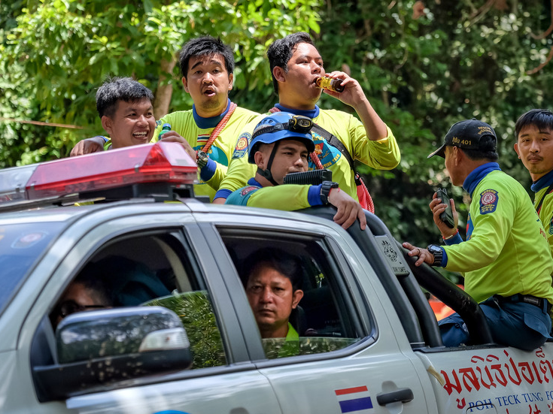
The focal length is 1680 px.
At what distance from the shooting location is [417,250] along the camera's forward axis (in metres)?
7.03

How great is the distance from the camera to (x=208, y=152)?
9325 millimetres

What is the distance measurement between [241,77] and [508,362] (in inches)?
363

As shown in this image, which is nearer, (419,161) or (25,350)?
(25,350)

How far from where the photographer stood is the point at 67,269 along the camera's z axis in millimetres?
4244

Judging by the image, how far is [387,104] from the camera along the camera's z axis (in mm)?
24890

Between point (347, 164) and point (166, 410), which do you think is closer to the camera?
point (166, 410)

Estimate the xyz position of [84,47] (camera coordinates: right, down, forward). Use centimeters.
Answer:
(-178, -148, 1561)

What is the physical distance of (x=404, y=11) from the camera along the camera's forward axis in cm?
2358

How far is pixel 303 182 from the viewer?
22.6 ft

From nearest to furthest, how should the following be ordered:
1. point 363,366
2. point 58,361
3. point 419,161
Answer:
point 58,361, point 363,366, point 419,161

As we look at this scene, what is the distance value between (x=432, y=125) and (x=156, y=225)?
2181cm

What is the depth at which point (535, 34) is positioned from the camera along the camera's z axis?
91.5ft

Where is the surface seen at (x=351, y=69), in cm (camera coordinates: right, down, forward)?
(100, -183, 2226)

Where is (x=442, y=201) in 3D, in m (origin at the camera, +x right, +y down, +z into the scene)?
(0.79, -0.03, 7.97)

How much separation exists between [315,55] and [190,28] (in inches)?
235

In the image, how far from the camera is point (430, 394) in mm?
5842

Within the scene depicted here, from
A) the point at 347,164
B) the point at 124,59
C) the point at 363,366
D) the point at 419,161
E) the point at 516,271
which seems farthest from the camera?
the point at 419,161

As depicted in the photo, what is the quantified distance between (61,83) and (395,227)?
30.4 ft

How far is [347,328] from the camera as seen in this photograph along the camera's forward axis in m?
5.85

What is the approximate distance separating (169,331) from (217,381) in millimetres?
657

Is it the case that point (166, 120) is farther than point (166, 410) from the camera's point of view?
Yes

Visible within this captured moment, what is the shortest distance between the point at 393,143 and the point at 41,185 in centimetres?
378
